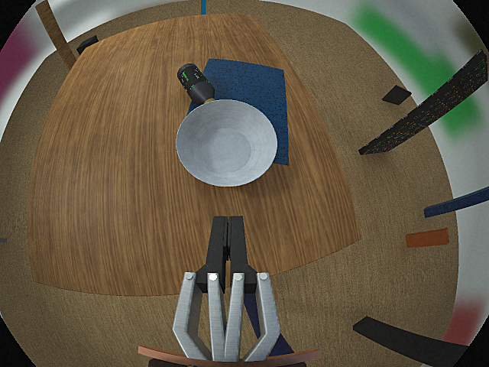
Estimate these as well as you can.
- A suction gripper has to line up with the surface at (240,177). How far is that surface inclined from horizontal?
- 49 degrees
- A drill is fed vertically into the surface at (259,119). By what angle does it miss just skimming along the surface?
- 34 degrees
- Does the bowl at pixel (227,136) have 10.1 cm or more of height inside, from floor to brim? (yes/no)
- no
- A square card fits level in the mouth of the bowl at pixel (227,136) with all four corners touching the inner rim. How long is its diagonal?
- 18.2 cm
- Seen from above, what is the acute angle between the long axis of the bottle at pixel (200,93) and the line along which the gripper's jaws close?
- 60 degrees
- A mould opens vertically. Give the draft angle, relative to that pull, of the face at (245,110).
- 34 degrees
